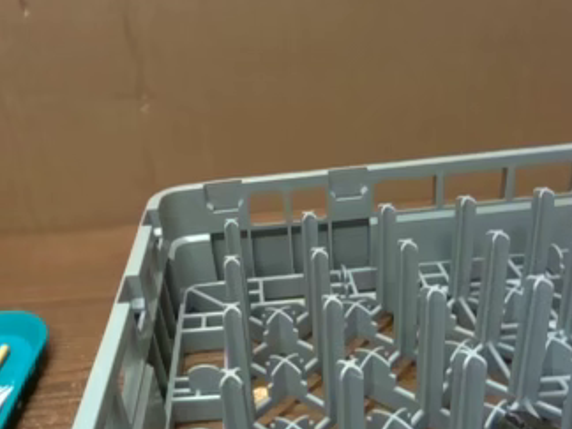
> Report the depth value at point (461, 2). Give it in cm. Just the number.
55.3
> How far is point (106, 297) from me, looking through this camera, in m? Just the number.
0.495
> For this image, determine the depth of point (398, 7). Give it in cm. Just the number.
55.3
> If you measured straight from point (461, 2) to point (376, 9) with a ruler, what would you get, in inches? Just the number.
3.0
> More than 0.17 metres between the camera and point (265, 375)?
Yes.
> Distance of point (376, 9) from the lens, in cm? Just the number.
55.3
